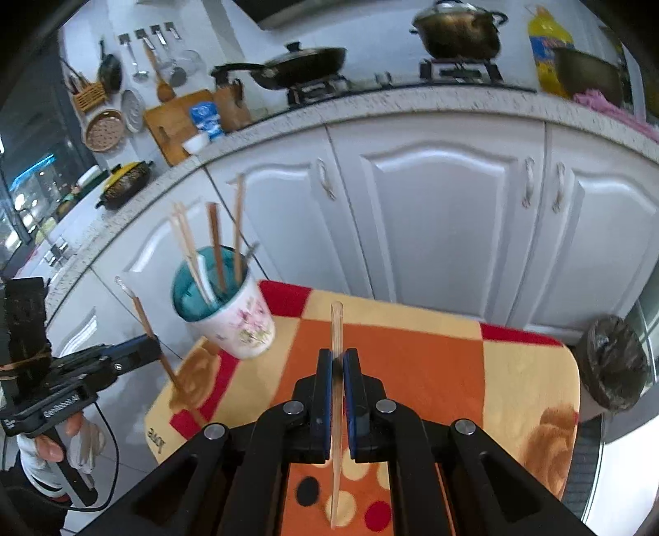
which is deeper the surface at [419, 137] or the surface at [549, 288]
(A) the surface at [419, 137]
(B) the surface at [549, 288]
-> B
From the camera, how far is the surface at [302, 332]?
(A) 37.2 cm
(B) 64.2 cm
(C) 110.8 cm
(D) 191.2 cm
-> A
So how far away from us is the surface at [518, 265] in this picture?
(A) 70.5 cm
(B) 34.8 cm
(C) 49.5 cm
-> C
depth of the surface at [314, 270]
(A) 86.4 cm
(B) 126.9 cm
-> A
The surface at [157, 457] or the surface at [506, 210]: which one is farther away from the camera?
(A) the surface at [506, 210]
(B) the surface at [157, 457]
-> A
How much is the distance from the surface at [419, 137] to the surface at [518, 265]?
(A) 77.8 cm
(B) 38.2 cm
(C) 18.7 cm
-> B
